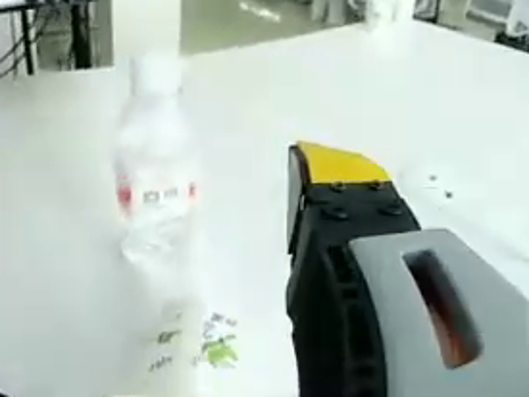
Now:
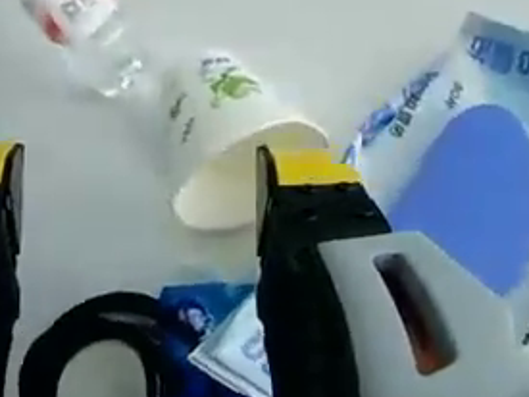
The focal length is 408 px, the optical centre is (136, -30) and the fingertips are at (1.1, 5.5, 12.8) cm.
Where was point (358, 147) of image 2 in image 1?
out of view
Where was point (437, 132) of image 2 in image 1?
out of view
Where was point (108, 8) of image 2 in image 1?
[181, 211]
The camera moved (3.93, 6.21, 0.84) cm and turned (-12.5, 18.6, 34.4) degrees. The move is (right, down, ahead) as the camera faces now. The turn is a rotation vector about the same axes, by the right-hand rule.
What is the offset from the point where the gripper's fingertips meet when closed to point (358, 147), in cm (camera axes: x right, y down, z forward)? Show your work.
Match in image 1: out of view, so can't triangulate
Depth by eye ~ 14.6 cm
Right of the camera ~ 9.7 cm
Down from the camera ~ 7.7 cm
From the fingertips = (right, down, depth) - fingertips = (9.7, 7.7, 14.6) - (1.1, 5.5, 12.8) = (8.6, 2.2, 1.8) cm
Between the fingers? no
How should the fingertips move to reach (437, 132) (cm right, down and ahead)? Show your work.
Match in image 1: out of view, so can't triangulate
Depth by eye ~ 13.5 cm
Right of the camera ~ 13.5 cm
Down from the camera ~ 7.3 cm
From the fingertips = (right, down, depth) - fingertips = (13.5, 7.3, 13.5) - (1.1, 5.5, 12.8) = (12.4, 1.8, 0.7) cm
Between the fingers? no
